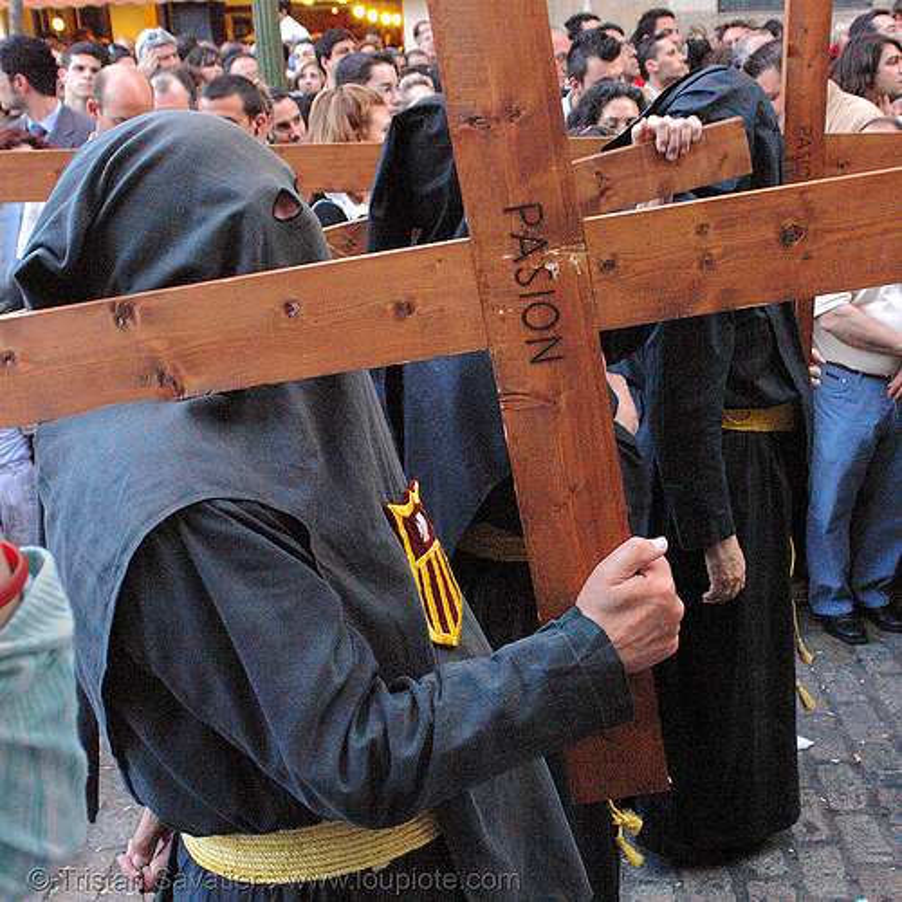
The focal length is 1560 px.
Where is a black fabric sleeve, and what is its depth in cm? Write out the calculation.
Location: (331, 679)
Edges: (118, 617), (630, 715)
Apparent span = √((630 - 118)² + (715 - 617)²) = 521 px
True span ≈ 52.8 cm
Depth = focal length · true span / apparent span = 1560 · 52.8 / 521 = 158.1 cm
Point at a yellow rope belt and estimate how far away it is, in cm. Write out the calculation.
Location: (309, 850)
Edges: (192, 857), (437, 836)
Apparent span = √((437 - 192)² + (857 - 836)²) = 246 px
True span ≈ 27.4 cm
Depth = focal length · true span / apparent span = 1560 · 27.4 / 246 = 173.8 cm
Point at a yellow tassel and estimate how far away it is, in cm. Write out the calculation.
Location: (632, 827)
Edges: (610, 800), (637, 866)
Apparent span = √((637 - 610)² + (866 - 800)²) = 71 px
True span ≈ 10.7 cm
Depth = focal length · true span / apparent span = 1560 · 10.7 / 71 = 235.1 cm
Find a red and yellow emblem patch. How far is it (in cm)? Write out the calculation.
Location: (428, 569)
Edges: (404, 493), (455, 644)
Apparent span = √((455 - 404)² + (644 - 493)²) = 159 px
True span ≈ 19.1 cm
Depth = focal length · true span / apparent span = 1560 · 19.1 / 159 = 187.4 cm
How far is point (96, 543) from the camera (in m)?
1.574
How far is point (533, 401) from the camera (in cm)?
167.5
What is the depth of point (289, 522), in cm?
162.0
